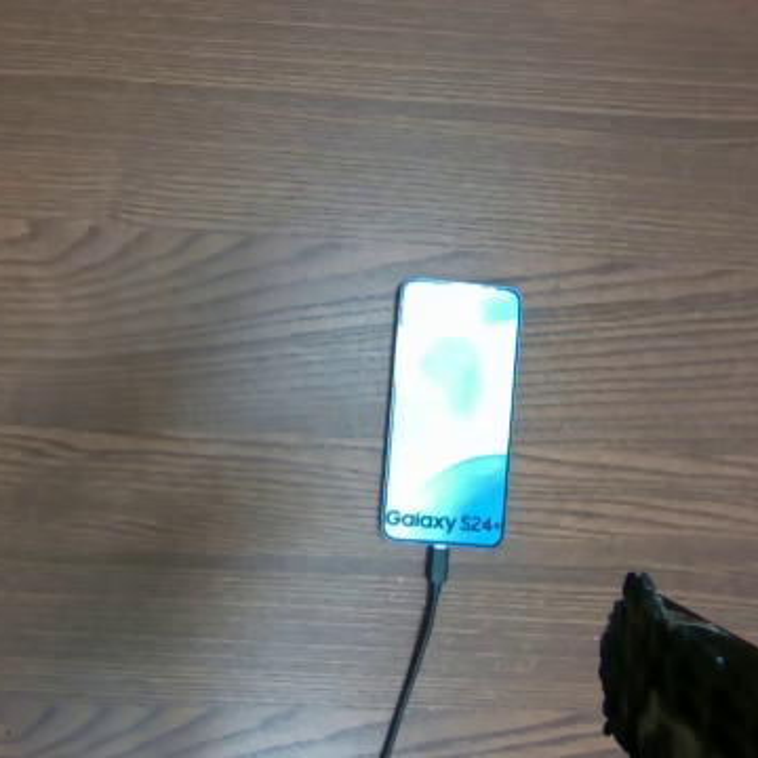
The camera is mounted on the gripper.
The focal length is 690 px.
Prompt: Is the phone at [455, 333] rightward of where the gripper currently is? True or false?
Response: true

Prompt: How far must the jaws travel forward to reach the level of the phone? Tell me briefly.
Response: 31.3 cm.

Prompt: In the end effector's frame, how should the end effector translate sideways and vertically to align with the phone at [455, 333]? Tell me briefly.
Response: You'd move 9.8 cm to the right and 8.4 cm down.

